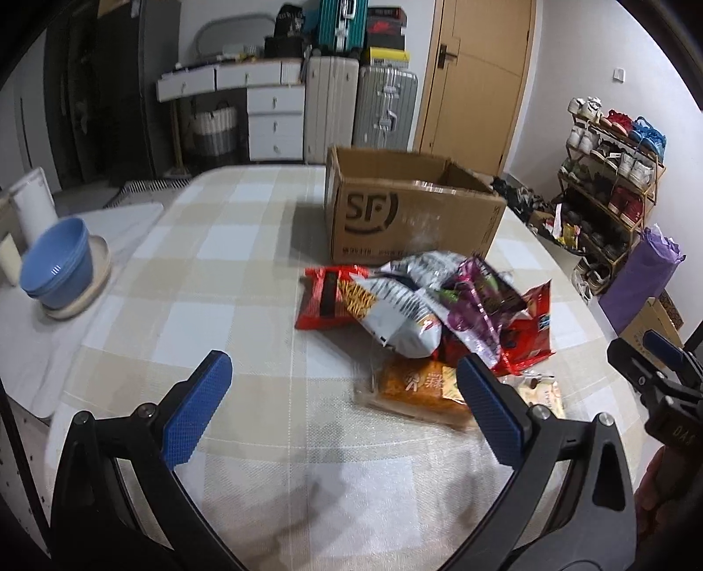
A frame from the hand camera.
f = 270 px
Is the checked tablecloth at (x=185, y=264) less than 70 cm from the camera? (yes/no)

Yes

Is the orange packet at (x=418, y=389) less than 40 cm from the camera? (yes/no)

Yes

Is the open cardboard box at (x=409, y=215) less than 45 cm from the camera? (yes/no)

Yes

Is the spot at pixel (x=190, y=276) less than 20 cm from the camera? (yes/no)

No

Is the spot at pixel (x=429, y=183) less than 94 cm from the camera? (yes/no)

Yes

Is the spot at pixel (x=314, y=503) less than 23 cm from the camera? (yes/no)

Yes

